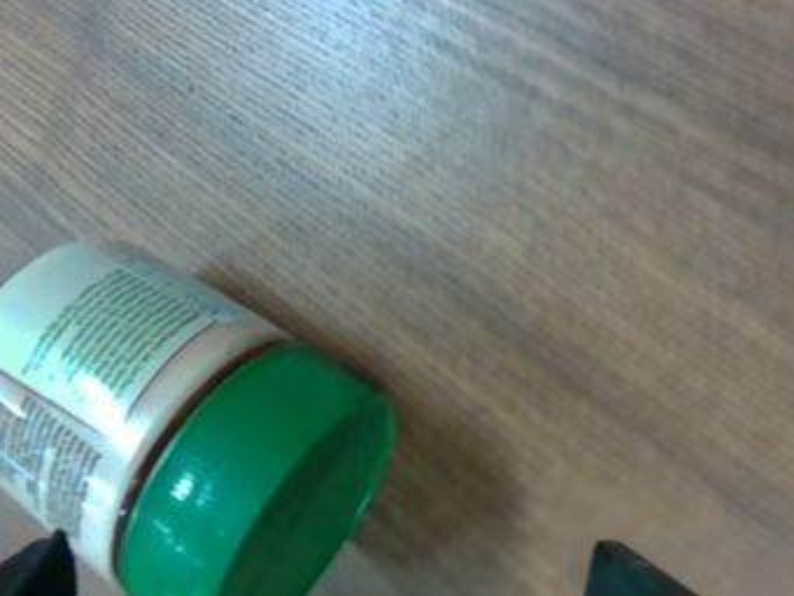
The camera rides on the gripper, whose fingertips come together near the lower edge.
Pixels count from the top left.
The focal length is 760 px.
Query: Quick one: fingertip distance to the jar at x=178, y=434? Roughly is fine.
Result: 53 millimeters
